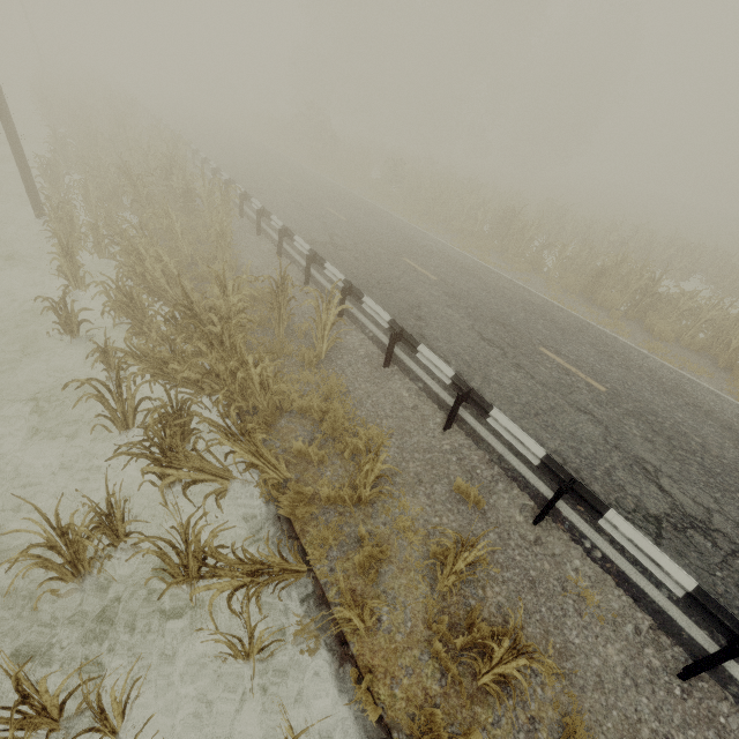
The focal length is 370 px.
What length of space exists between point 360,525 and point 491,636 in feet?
6.05

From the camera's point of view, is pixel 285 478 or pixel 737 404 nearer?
pixel 285 478

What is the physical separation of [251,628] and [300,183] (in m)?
20.7

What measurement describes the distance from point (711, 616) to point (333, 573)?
4203 millimetres

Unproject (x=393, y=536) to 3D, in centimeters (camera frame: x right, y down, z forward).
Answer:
(31, 220, 487)

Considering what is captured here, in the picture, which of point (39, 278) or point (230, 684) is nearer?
point (230, 684)

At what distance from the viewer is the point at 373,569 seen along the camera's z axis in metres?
4.49

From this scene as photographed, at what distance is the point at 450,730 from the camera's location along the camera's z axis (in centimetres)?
346

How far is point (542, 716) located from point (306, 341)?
270 inches

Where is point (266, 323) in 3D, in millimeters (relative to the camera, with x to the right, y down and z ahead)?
(-2323, -1025, 8305)

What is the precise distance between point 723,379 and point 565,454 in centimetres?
780

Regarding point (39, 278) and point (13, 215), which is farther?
point (13, 215)

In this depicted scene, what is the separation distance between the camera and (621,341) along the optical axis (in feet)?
35.6

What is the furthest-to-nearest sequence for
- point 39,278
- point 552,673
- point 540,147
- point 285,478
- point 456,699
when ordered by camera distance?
1. point 540,147
2. point 39,278
3. point 285,478
4. point 552,673
5. point 456,699

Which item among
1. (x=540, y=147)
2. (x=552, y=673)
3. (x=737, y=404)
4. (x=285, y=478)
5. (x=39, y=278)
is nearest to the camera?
(x=552, y=673)

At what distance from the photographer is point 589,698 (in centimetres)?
383

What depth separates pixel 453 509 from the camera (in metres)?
5.36

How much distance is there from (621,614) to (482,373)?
4568 millimetres

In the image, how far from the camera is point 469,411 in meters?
6.97

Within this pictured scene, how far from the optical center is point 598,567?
196 inches
